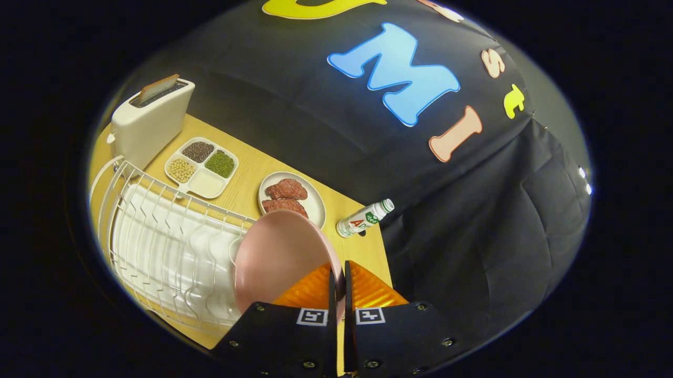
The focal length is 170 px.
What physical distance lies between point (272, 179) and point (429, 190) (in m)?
0.711

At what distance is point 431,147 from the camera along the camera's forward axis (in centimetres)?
56.7

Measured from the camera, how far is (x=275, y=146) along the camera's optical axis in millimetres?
514

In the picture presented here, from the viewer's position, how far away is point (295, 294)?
0.089 meters

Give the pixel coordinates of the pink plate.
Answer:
(278, 252)

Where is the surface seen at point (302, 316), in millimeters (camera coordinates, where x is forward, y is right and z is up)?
(62, -19, -67)

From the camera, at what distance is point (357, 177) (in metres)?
0.660

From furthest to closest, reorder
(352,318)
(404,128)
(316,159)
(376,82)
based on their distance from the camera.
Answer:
(316,159) → (404,128) → (376,82) → (352,318)

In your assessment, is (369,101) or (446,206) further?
(446,206)

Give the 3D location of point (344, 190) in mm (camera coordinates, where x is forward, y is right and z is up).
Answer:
(713, 11, 24)

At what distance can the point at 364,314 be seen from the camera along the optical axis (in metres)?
0.064

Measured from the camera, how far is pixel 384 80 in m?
0.365

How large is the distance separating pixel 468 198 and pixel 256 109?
973 mm

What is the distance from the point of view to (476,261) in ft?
1.801

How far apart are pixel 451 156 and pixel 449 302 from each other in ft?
2.532

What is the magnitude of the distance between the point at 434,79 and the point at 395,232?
0.862m

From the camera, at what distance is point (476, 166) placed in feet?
2.177

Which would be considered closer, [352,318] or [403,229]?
[352,318]

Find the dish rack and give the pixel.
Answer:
(169, 247)
